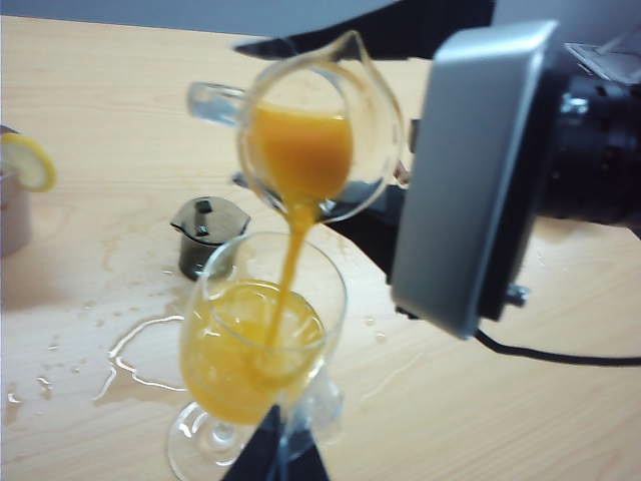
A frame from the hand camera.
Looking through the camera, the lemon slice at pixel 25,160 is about 0.327 m away.
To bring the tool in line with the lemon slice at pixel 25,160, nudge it left.
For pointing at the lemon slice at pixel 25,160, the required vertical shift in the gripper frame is down.
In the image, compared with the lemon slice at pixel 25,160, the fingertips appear lower.
